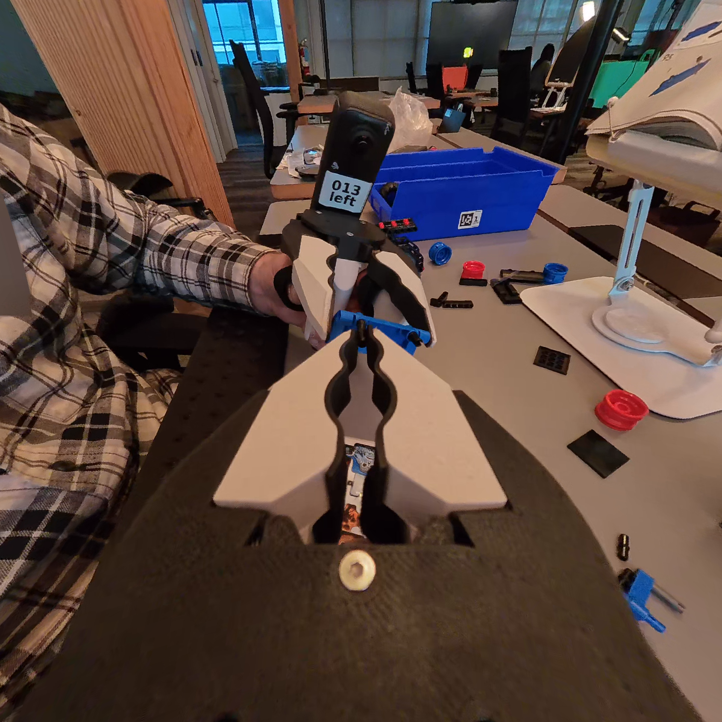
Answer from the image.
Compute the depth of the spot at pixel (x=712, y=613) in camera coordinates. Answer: 17.5 cm
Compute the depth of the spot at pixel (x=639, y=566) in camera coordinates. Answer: 19.2 cm
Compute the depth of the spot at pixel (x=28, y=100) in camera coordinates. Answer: 231.7 cm
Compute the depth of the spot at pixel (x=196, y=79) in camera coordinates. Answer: 394.7 cm
